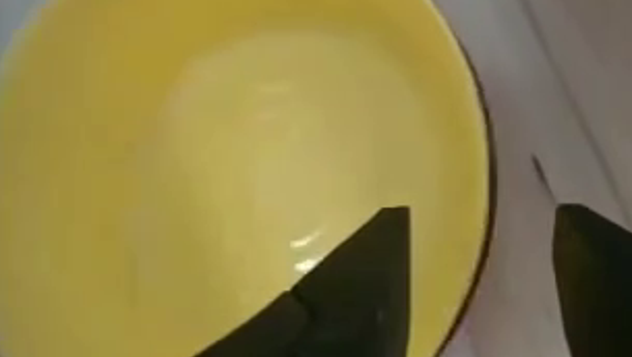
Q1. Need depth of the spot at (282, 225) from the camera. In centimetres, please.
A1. 18.7 centimetres

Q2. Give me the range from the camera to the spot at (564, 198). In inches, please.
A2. 7.1 inches

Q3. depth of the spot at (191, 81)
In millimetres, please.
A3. 191 millimetres

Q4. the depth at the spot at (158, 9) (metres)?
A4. 0.173 metres

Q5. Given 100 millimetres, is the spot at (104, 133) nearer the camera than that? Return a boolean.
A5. false

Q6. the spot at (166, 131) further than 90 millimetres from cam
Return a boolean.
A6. true

